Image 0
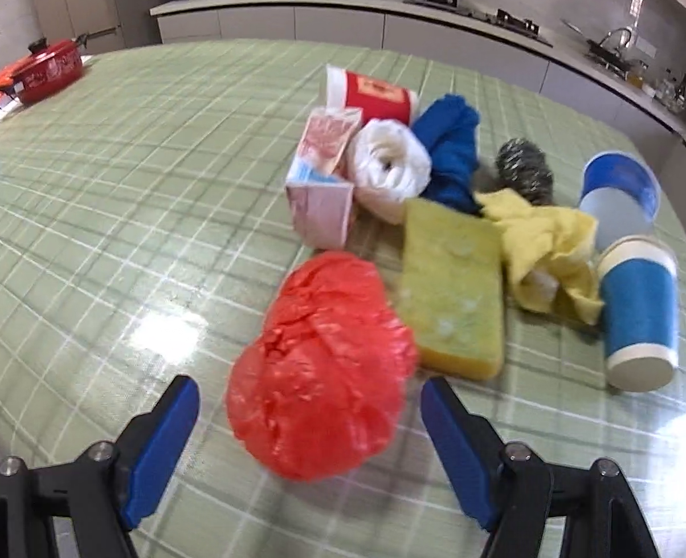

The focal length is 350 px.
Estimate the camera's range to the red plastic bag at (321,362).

118 mm

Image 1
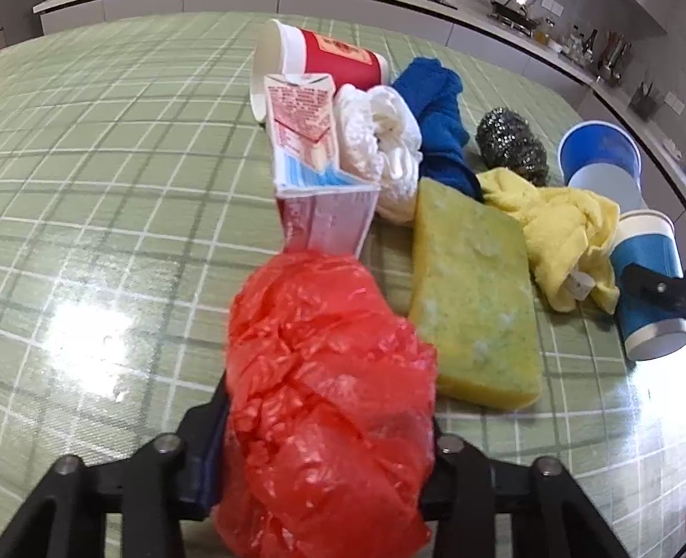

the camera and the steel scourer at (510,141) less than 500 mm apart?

yes

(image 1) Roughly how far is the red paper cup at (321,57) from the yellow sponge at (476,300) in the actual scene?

156 mm

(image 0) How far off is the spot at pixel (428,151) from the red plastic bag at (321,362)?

197 mm

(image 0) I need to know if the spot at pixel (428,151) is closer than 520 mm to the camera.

yes

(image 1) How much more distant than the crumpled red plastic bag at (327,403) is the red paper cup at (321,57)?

98 mm

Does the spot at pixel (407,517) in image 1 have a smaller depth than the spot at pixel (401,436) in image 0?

yes

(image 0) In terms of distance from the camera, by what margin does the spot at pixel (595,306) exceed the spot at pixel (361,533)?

64 mm

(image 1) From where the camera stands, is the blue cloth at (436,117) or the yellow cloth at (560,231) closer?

the yellow cloth

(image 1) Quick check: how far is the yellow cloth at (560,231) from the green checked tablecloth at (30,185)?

311 mm

